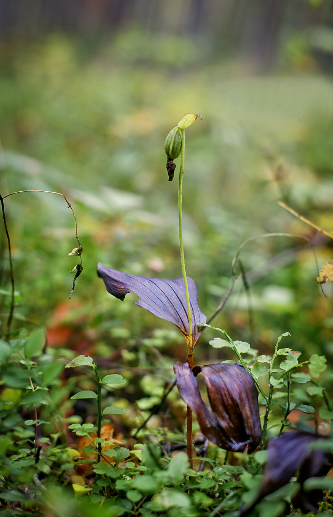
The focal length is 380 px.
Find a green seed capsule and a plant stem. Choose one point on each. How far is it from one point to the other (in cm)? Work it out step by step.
Green seed capsule: at (173, 143), depth ≈ 27.0 cm
Plant stem: at (188, 297), depth ≈ 28.5 cm
Gap across the image ≈ 11.1 cm
Depth gap = 28.5 − 27.0 = 1.5 cm
Total distance = √(gap across the image² + depth gap²) = √(11.1² + 1.5²) = 11.2 cm
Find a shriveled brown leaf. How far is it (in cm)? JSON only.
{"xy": [224, 404], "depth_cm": 25.6}
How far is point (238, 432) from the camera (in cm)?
25.3
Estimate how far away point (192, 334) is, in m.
0.297
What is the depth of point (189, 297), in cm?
32.3
